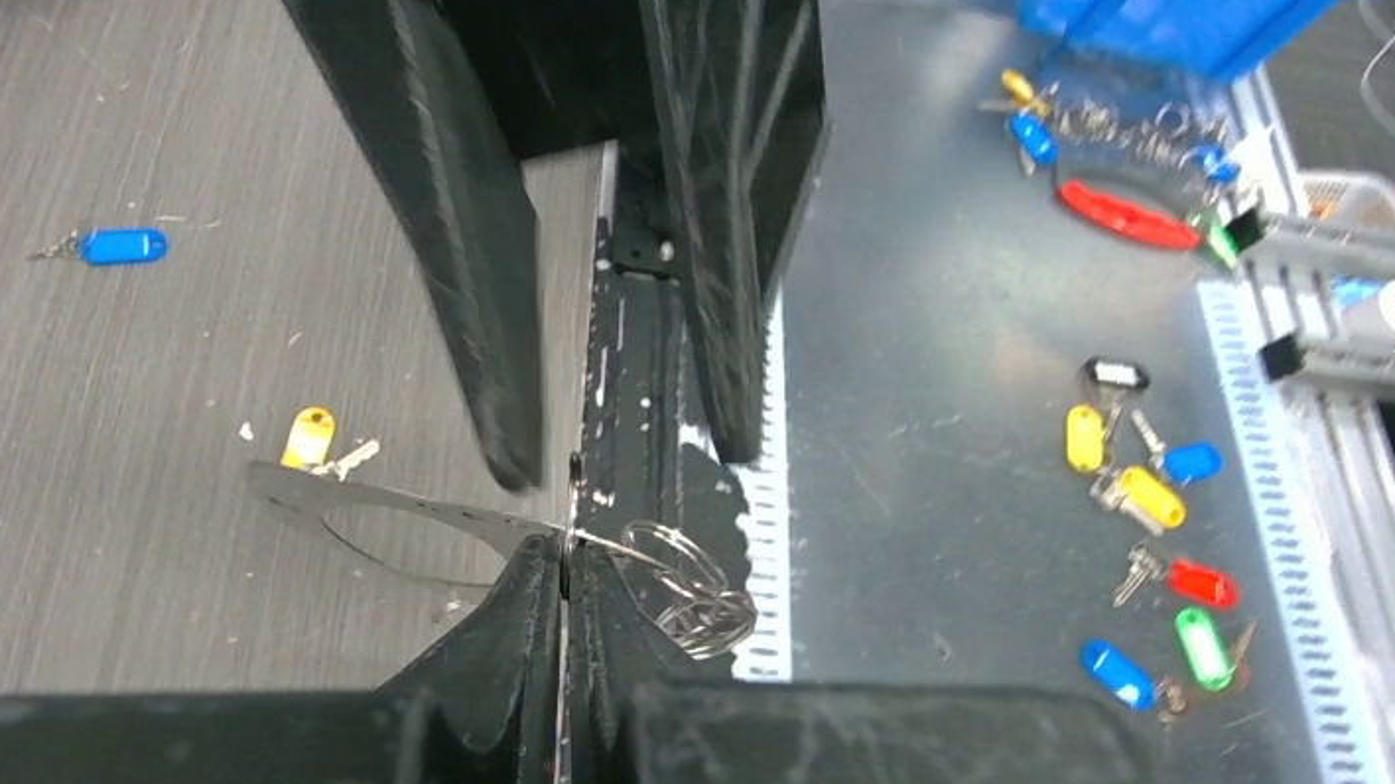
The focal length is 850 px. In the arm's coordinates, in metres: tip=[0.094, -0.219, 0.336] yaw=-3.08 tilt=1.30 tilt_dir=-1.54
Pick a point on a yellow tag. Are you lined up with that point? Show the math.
Yellow tag: pixel (314, 422)
Spot straight below the gripper: (480, 740)
Error right in the picture ≈ -0.104 m
Error up in the picture ≈ 0.171 m
Picture right, in the arm's axes = (cos(yaw), sin(yaw)) = (cos(-3.08), sin(-3.08)) = (-0.998, -0.062)
Picture up, in the arm's axes = (-sin(yaw), cos(yaw)) = (0.062, -0.998)
Move = error right · picture right + error up · picture up = -0.104 · (-0.998, -0.062) + 0.171 · (0.062, -0.998) = (0.114, -0.164) m
New position = tip + move = (0.094, -0.219) + (0.114, -0.164) = (0.208, -0.383) m
Length of the move = √(0.114² + (-0.164)²) = 0.200 m
Lined up (within 0.02 m)? 0.200 ≥ 0.02, so no
